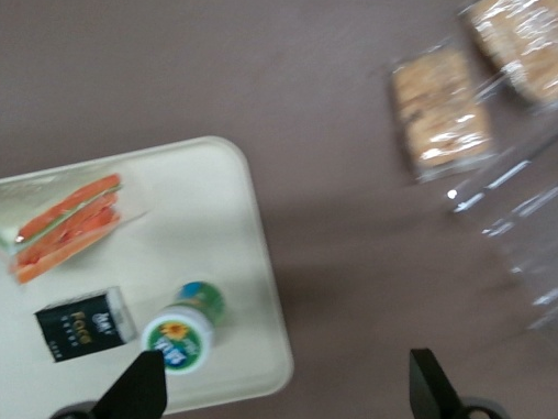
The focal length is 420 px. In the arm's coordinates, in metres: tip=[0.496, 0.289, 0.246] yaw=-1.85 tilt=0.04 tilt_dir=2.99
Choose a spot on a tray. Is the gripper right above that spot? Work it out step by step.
Tray: at (225, 230)
Where the gripper would land: (307, 217)
Gap right in the picture ≈ -0.080 m
Gap up in the picture ≈ -0.011 m
Picture right, in the arm's axes = (cos(yaw), sin(yaw)) = (cos(-1.85), sin(-1.85)) = (-0.276, -0.961)
Picture up, in the arm's axes = (-sin(yaw), cos(yaw)) = (0.961, -0.276)
Move = gap right × picture right + gap up × picture up = -0.080 × (-0.276, -0.961) + (-0.011) × (0.961, -0.276) = (0.012, 0.080) m
New position = tip + move = (0.496, 0.289) + (0.012, 0.080) = (0.508, 0.369) m
Length of the move = √(0.012² + 0.080²) = 0.081 m
Lined up (within 0.02 m)? 0.081 ≥ 0.02, so no
